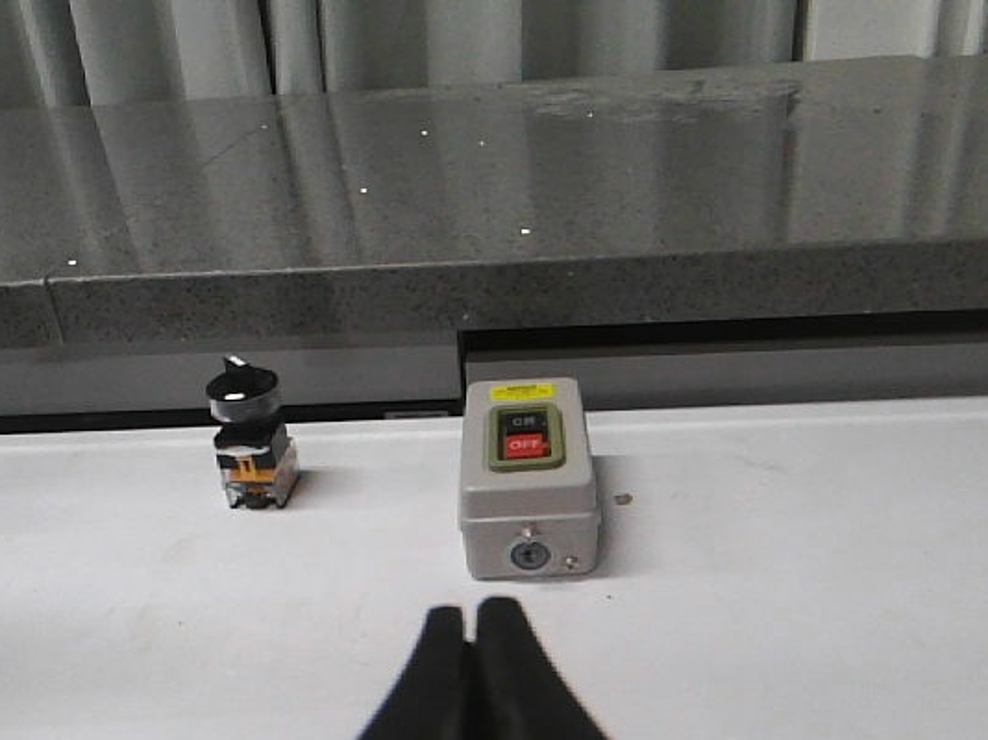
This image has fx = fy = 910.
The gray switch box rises 2.1 in from the table.
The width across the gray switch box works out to 2.2 in.
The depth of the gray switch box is 14.7 in.
